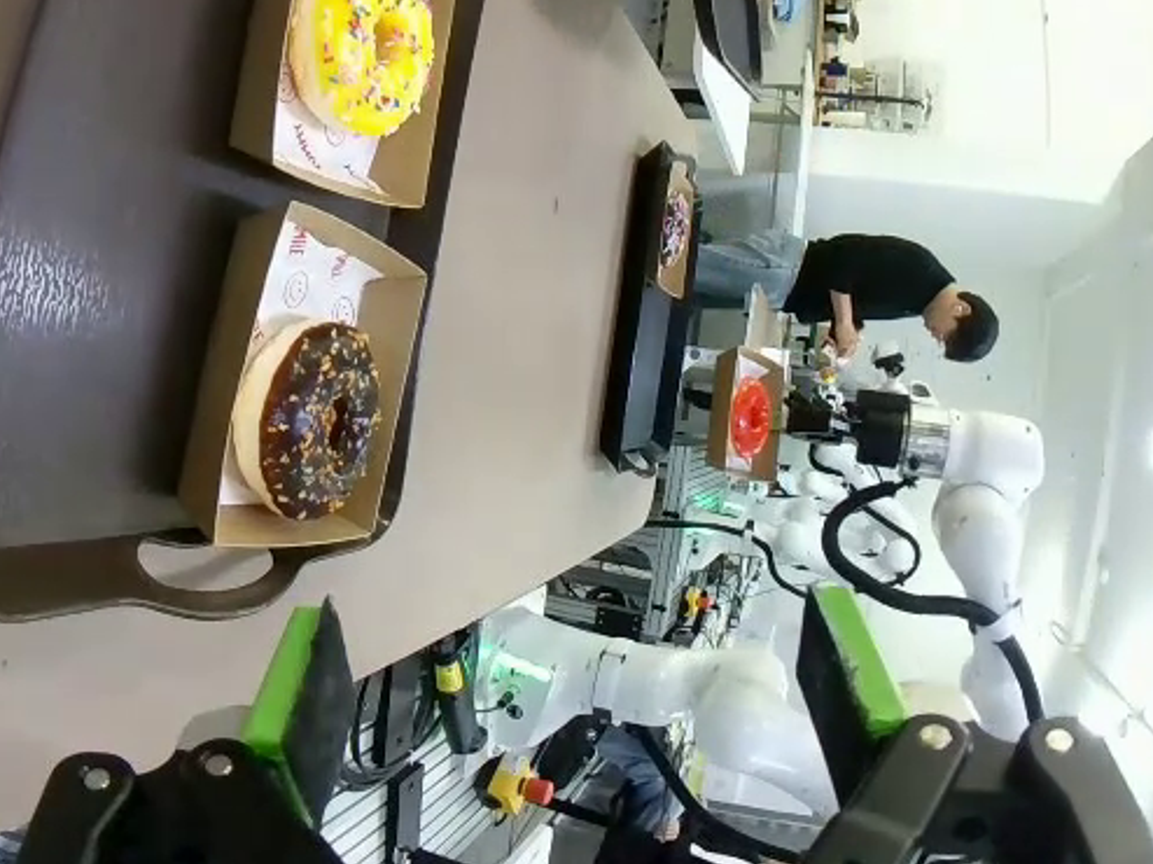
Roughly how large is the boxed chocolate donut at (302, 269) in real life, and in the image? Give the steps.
Actual span ≈ 15.2 cm
Edge pixels: (269, 548), (336, 220)
Apparent span = √((336 - 269)² + (548 - 220)²) = 335 px
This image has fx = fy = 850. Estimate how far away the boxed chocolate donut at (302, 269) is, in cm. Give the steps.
Depth = focal length × actual span / apparent span = 850 × 15.2 / 335 = 38.6 cm
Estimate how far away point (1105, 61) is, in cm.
367.5
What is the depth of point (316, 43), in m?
0.338
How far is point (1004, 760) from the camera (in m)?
0.091
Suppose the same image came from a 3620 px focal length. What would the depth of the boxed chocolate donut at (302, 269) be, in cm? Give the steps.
Depth = focal length × actual span / apparent span = 3620 × 15.2 / 335 = 164.3 cm
